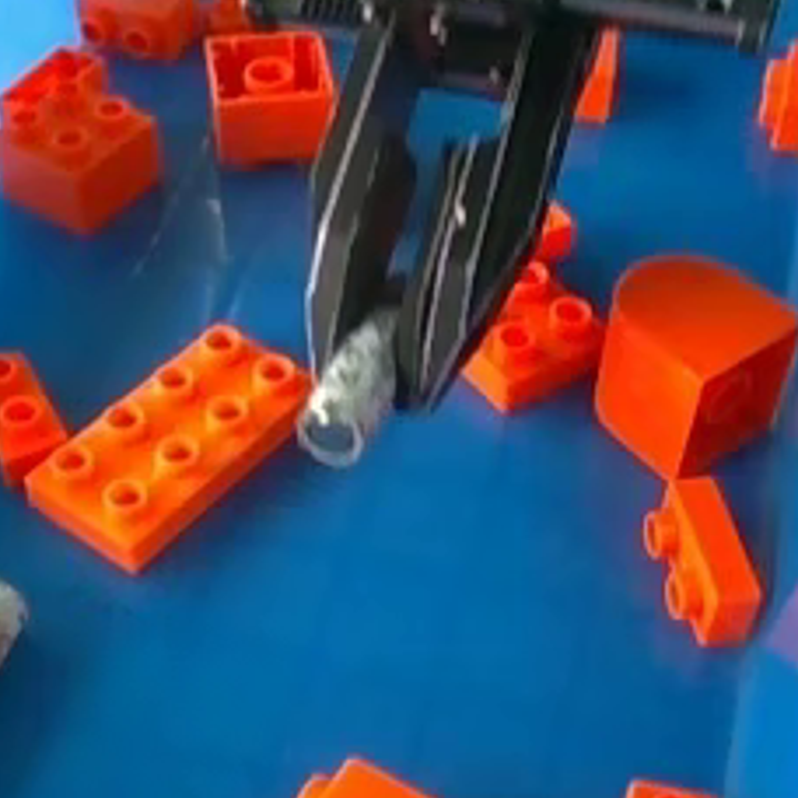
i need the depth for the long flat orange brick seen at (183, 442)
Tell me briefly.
Depth: 10.8 in.
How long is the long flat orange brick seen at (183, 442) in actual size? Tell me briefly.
close to 2.3 in
